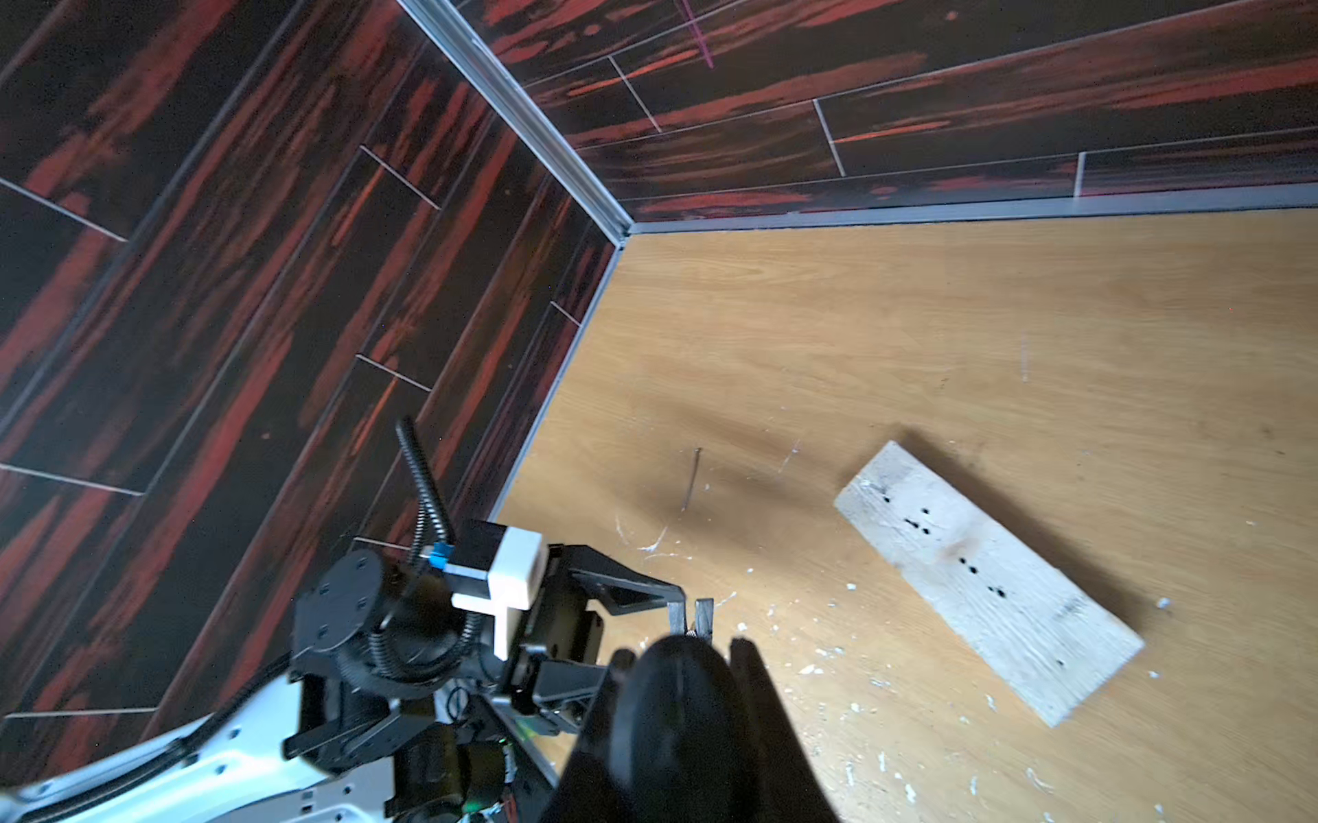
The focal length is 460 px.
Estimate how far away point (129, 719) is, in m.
0.544
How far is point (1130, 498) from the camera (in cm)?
34.9
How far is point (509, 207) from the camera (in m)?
0.757
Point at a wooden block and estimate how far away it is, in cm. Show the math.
Pixel: (1054, 644)
Opposite edges: (944, 618), (1019, 540)
Size in pixels = sqrt((1019 - 944)^2 + (618 - 540)^2) = 108 px
True size: about 7.8 cm
Depth = focal length * true size / size in pixels = 460 * 7.8 / 108 = 33.2 cm
